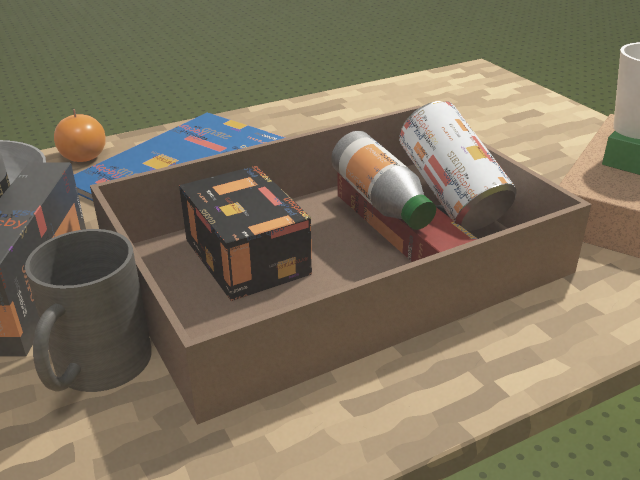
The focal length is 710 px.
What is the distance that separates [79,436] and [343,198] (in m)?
0.382

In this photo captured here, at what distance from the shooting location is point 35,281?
496 mm

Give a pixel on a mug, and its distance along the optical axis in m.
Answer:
(87, 314), 0.504 m

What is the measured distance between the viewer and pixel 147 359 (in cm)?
56.8

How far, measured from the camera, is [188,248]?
70.3 centimetres

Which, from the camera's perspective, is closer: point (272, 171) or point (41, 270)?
point (41, 270)

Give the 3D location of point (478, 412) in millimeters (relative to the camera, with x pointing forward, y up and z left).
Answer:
(523, -128, -118)

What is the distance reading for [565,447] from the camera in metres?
1.468

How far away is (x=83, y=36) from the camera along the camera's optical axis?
3.831 metres

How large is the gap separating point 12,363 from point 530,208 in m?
0.488

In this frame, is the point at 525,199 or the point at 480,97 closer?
the point at 525,199

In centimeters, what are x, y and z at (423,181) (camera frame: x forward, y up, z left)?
(81.4, 6.8, -11.9)

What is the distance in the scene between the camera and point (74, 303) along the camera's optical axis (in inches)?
19.54

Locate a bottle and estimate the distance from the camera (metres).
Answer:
[382, 179], 0.654 metres

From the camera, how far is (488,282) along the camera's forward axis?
1.993 feet

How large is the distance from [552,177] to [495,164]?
0.631 ft

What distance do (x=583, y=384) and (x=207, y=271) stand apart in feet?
1.131

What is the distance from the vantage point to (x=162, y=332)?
537mm

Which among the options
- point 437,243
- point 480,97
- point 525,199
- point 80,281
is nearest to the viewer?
point 80,281
